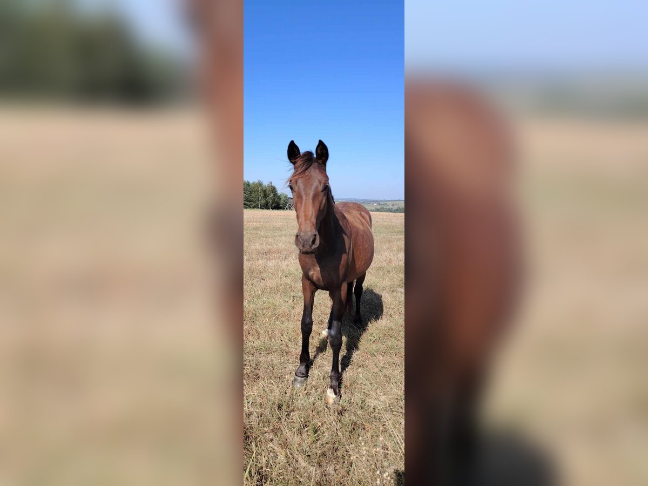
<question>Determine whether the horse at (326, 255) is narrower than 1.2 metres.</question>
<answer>Yes</answer>
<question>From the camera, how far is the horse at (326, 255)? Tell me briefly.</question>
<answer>2.63 metres.</answer>
